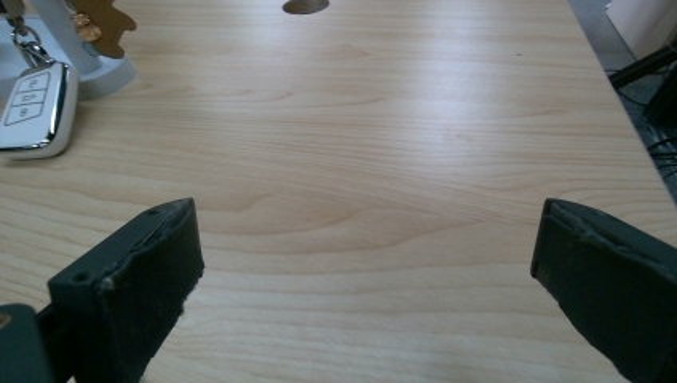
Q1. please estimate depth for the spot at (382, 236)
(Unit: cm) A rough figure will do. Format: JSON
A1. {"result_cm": 16}

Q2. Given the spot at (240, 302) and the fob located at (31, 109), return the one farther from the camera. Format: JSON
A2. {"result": "fob located at (31, 109)"}

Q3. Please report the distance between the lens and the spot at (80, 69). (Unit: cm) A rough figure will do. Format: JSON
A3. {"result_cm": 27}

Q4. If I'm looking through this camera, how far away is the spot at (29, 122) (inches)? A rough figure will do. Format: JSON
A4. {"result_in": 8}

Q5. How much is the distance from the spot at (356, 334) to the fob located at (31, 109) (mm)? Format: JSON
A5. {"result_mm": 244}

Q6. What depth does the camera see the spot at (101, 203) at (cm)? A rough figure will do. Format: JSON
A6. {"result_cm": 19}

